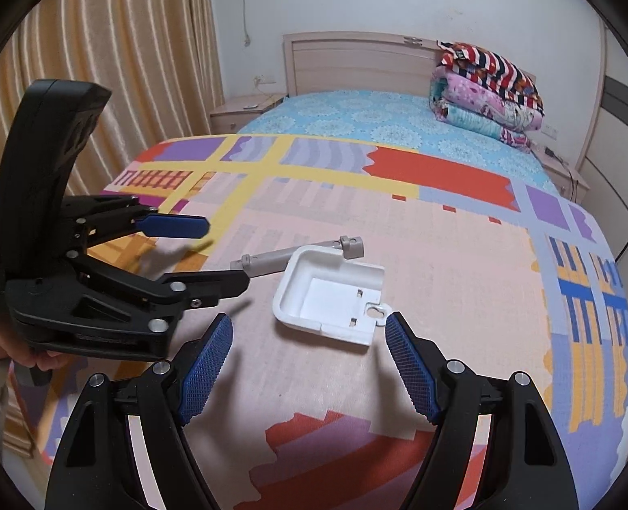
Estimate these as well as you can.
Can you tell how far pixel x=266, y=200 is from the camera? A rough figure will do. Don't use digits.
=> nine inches
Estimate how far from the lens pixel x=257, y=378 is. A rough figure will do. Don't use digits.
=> five inches
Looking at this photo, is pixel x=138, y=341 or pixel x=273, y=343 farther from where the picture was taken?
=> pixel x=273, y=343
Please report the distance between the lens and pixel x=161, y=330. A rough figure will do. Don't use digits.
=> three inches
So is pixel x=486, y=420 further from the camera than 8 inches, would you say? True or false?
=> false
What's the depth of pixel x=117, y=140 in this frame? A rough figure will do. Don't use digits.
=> thirty-eight inches
